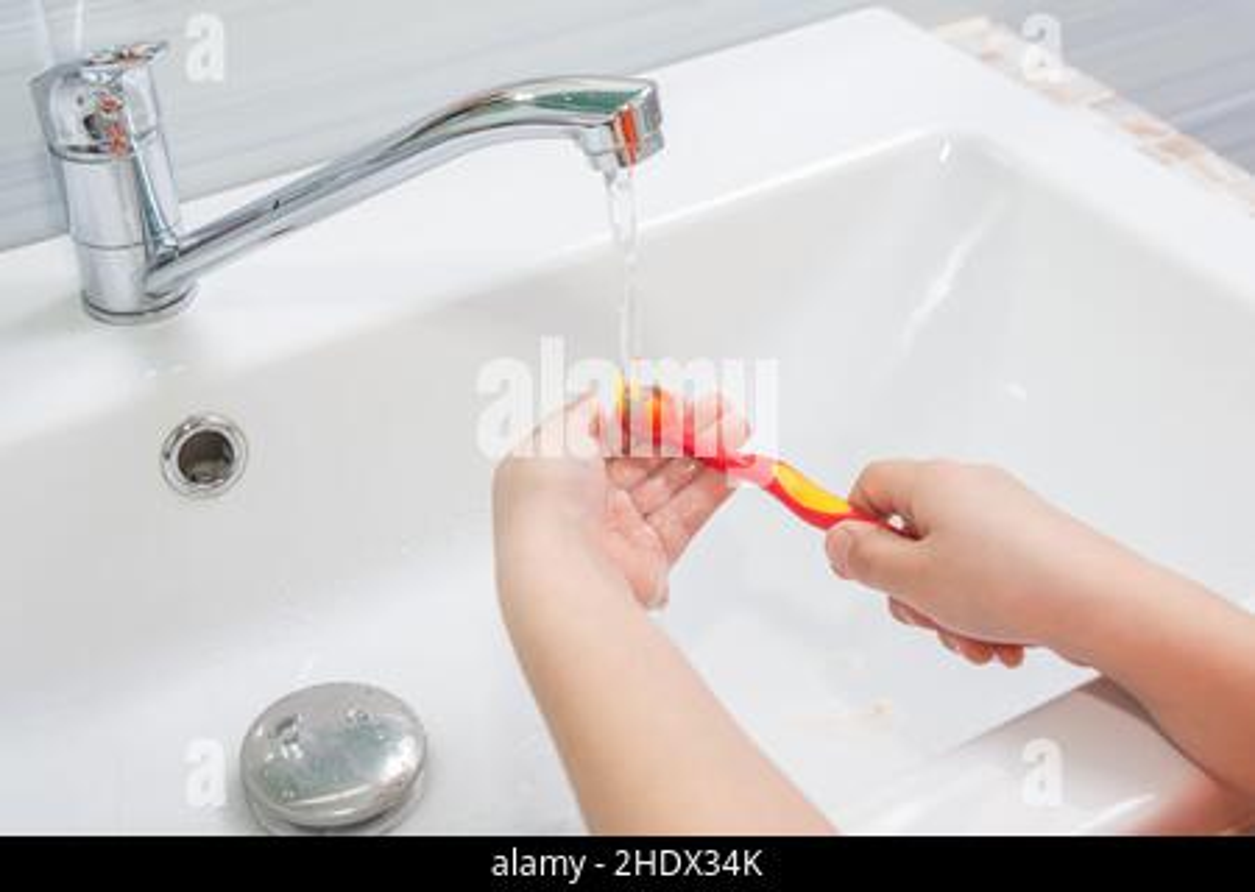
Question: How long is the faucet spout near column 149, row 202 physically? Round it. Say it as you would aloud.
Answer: Twenty-one centimetres.

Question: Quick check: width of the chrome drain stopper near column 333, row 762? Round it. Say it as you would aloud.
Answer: Seven centimetres.

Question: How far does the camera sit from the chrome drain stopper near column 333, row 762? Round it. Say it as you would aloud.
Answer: Eighty-six centimetres.

